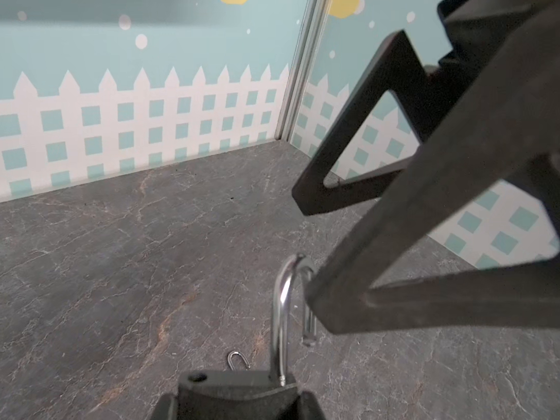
the surface at [122, 68] distance from the surface at [127, 99] (inches): 2
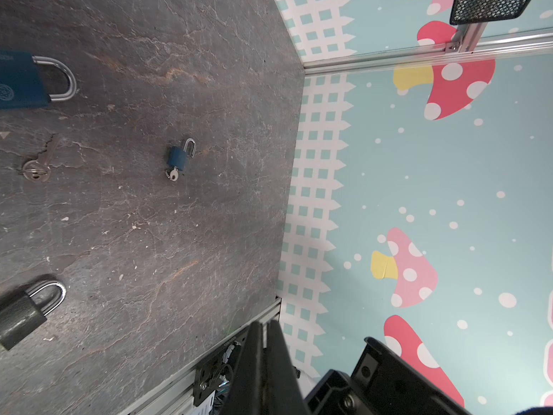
the surface at [180, 272] distance from the surface at [101, 383] (inches): 6
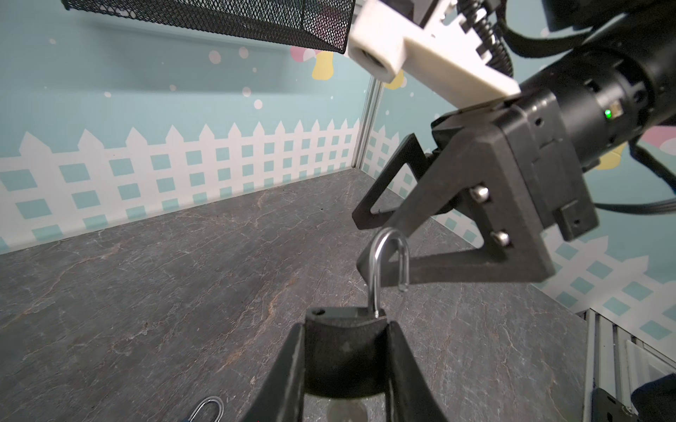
the surface at [256, 338] distance from the surface at [609, 183] (inches): 27
